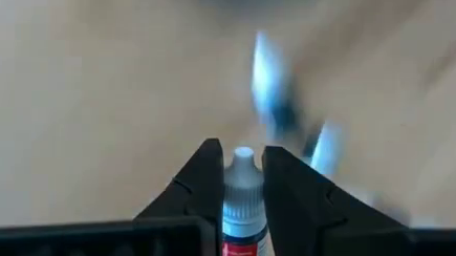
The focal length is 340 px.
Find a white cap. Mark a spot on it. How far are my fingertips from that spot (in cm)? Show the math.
Where the fingertips would meet: pixel (250, 157), depth ≈ 11.0 cm
White cap: pixel (244, 220), depth ≈ 9.4 cm
Forward = object depth - fingertip depth = 9.4 - 11.0 = -1.6 cm
Right of the fingertips ≈ -0.3 cm
Down from the fingertips ≈ 1.5 cm
Straight-line distance = sqrt(forward^2 + right^2 + down^2) = sqrt((-1.6)^2 + (-0.3)^2 + 1.5^2) = 2.2 cm
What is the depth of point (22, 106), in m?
0.176
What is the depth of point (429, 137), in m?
0.226
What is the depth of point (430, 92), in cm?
22.6
